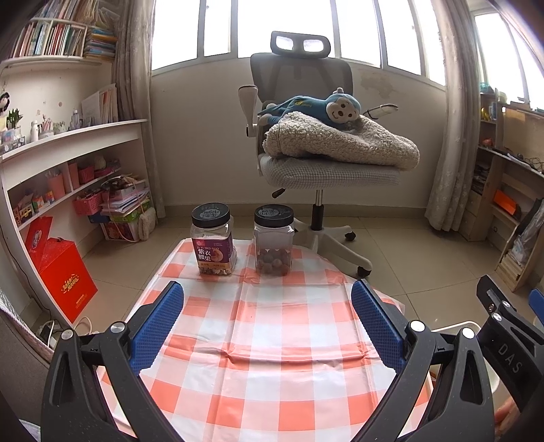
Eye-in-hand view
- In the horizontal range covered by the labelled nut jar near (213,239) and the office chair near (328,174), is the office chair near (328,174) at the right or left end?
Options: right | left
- right
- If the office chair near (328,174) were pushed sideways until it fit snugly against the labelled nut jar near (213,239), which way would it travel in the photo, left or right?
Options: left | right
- left
